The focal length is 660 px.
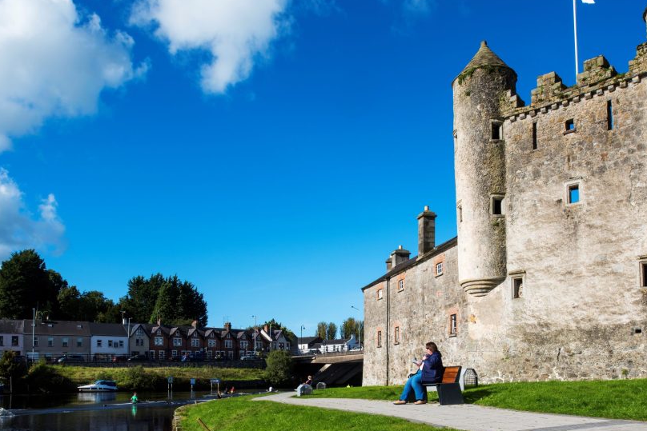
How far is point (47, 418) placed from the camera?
45.5 metres

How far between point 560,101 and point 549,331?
9883mm

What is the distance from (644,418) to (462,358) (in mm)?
17935

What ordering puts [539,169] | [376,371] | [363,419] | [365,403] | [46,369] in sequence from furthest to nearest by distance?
[46,369] > [376,371] > [539,169] > [365,403] > [363,419]

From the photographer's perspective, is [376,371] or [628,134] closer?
[628,134]

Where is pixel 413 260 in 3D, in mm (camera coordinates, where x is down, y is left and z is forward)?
(2938, -5909, 43340)

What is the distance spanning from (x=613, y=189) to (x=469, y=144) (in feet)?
22.8

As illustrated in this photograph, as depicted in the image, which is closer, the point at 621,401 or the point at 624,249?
the point at 621,401

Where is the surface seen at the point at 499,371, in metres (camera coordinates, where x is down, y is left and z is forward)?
(6.87, -7.74, 29.21)

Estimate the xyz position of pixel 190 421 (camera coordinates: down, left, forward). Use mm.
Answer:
(10681, 6856, 34198)

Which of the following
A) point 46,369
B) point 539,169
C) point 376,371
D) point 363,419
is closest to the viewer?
point 363,419

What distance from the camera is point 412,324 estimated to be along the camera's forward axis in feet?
138

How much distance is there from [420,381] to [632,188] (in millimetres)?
12079

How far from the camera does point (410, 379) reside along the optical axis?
21.6 meters

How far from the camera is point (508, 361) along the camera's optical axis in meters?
29.0

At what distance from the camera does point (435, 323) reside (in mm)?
37777

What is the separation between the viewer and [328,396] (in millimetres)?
31558

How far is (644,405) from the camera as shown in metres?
17.3

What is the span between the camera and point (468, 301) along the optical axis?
31351mm

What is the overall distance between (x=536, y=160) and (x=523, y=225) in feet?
9.67

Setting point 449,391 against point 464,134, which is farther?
point 464,134

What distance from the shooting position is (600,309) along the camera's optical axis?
85.9 feet

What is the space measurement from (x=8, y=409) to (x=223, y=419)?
28104mm
